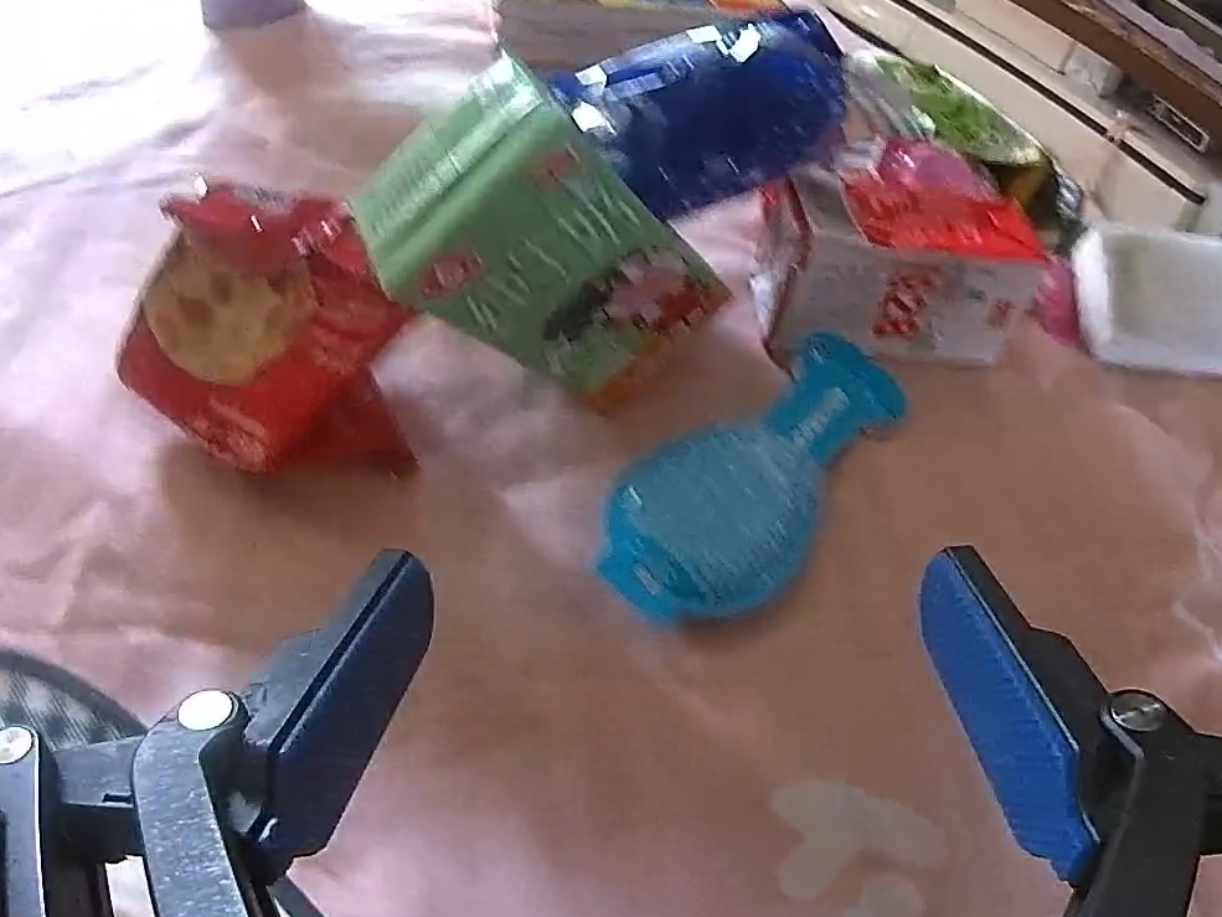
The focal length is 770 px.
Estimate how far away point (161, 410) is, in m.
0.157
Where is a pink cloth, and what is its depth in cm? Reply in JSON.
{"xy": [716, 886], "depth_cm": 12.1}
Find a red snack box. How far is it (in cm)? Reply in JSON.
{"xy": [261, 326], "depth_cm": 16.2}
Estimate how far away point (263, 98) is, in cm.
28.1
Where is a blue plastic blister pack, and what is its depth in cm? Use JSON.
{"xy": [709, 523], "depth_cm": 16.8}
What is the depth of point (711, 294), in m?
0.195
